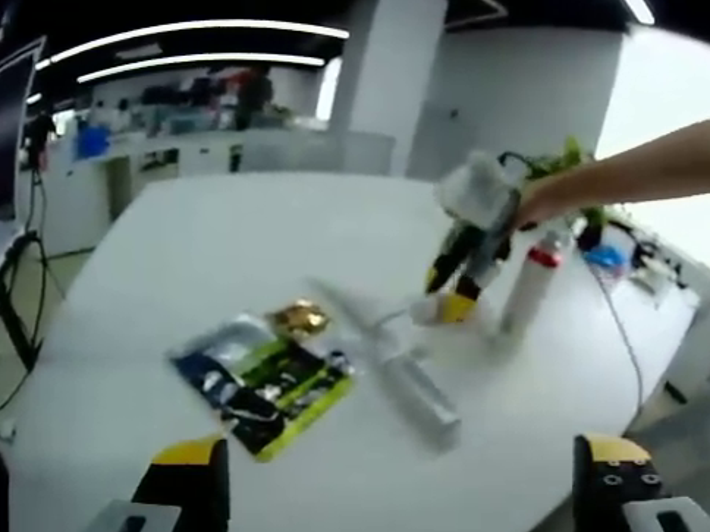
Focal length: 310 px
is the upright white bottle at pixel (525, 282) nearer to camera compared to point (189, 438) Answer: no
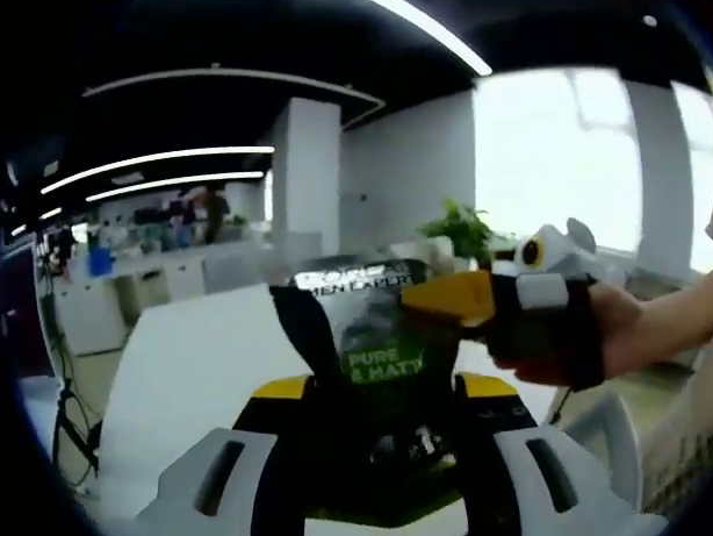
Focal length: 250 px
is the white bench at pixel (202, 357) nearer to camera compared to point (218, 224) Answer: yes
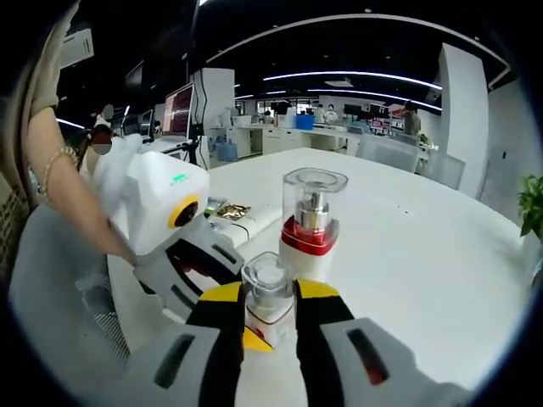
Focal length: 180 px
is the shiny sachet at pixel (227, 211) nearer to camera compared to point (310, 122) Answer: yes
